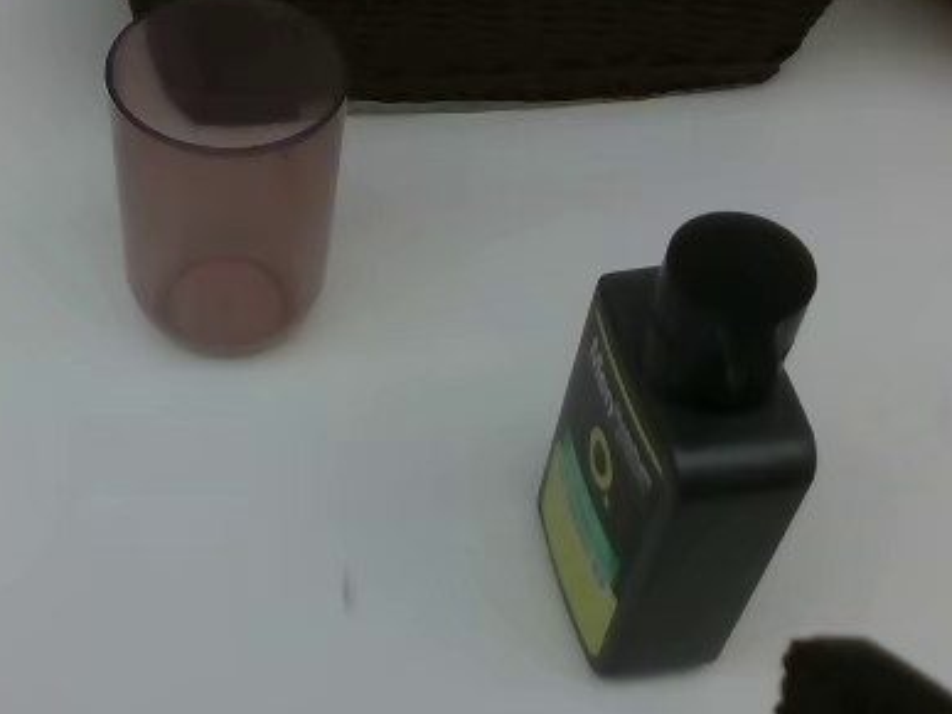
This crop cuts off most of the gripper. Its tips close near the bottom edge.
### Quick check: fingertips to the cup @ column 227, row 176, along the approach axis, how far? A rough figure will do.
about 286mm

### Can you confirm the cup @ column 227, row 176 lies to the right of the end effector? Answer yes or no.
no

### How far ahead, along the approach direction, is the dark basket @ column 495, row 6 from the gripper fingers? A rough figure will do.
about 402mm

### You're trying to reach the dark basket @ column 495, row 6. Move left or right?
right

